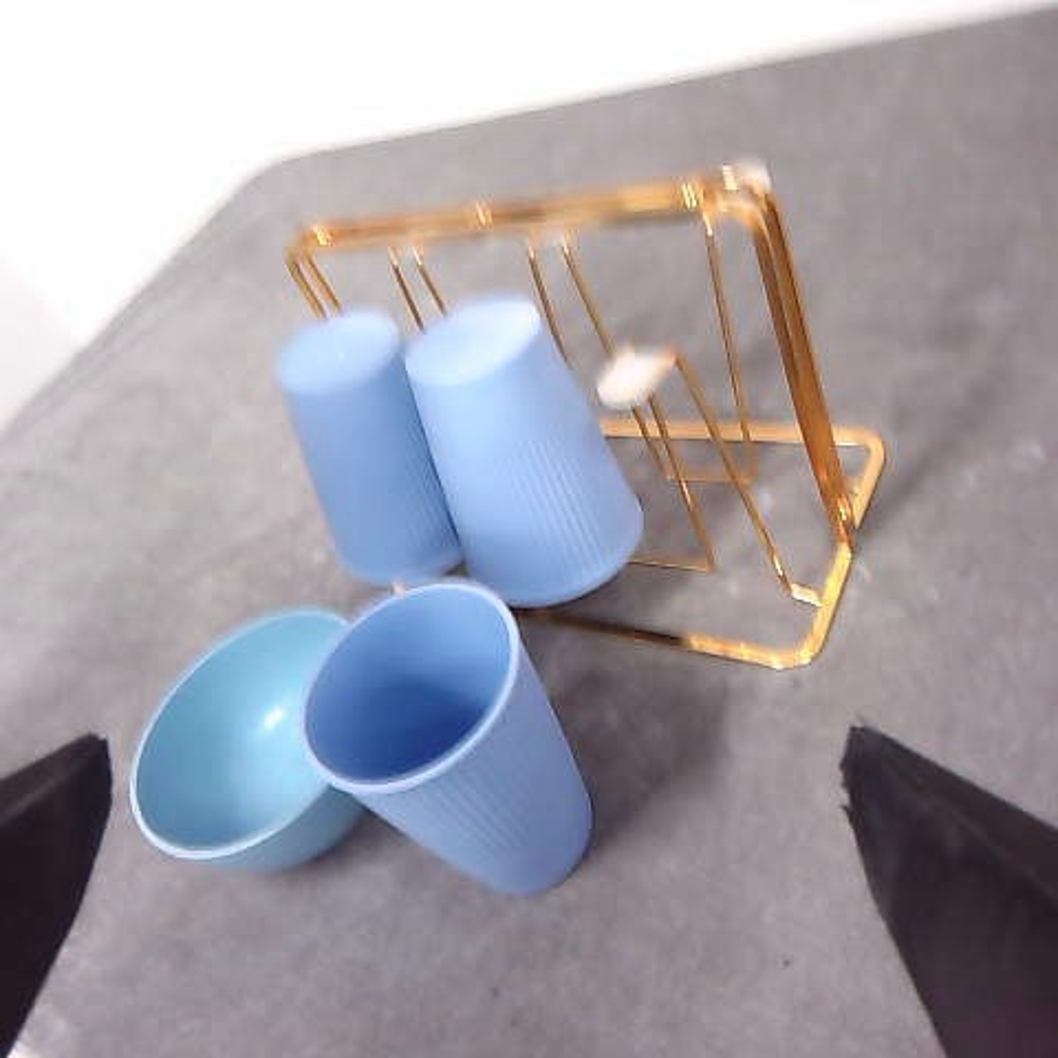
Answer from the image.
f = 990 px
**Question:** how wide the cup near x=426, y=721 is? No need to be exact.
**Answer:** 7 cm.

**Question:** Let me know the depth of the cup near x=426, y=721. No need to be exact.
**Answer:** 38 cm.

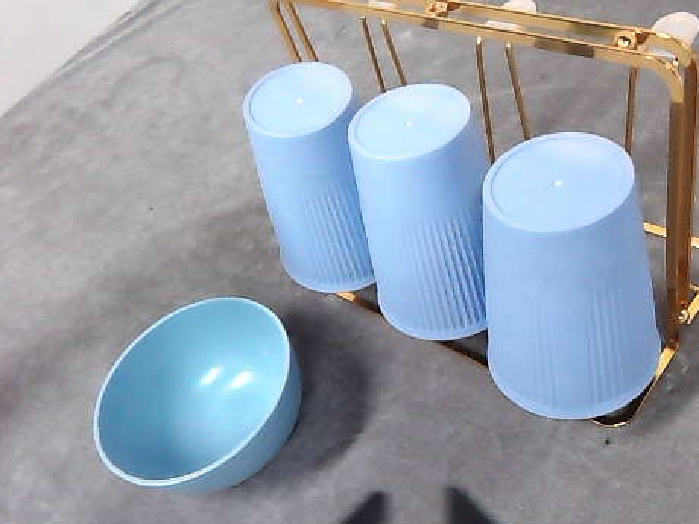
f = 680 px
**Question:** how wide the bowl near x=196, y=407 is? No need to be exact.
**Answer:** 12 cm.

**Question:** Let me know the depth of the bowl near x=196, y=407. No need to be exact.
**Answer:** 43 cm.

